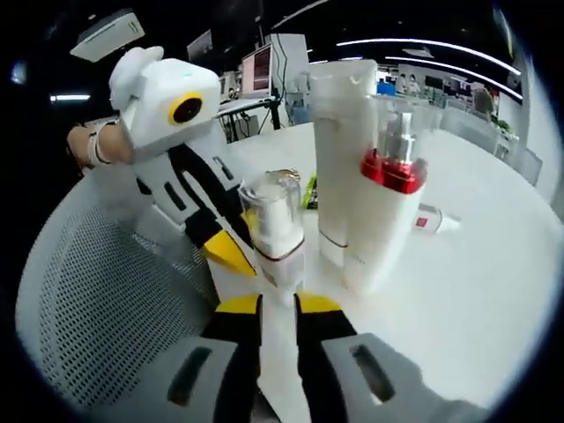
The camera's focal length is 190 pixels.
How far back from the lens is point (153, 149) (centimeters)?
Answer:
Roughly 10.8 centimeters
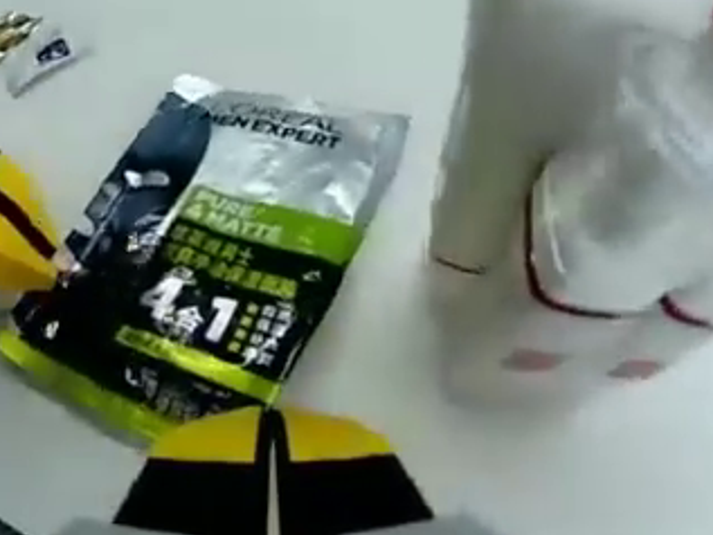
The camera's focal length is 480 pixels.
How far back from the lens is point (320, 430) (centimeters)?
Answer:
Roughly 10.1 centimeters
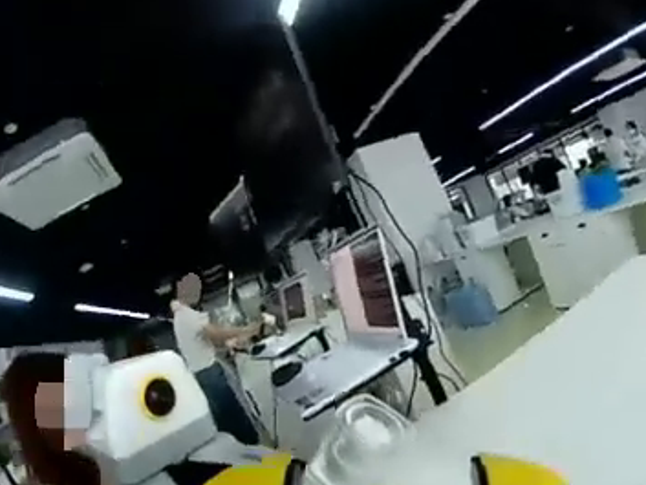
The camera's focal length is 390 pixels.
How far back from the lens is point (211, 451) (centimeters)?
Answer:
Roughly 20.4 centimeters
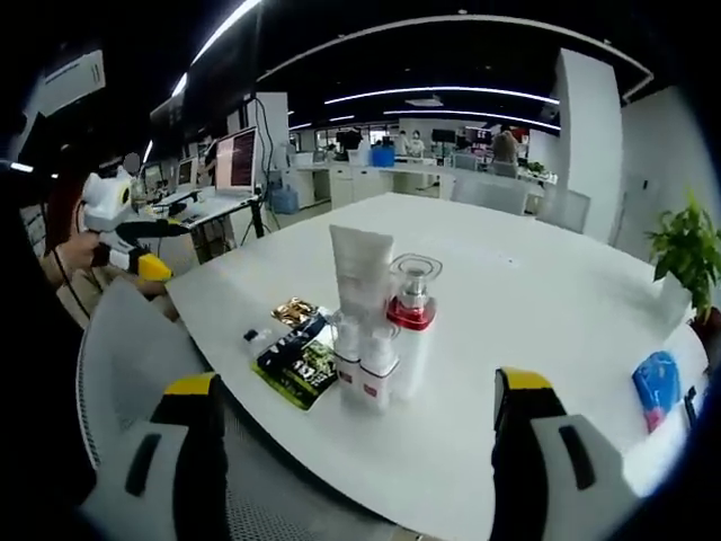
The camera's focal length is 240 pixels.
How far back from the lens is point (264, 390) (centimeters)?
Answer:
Roughly 25.1 centimeters
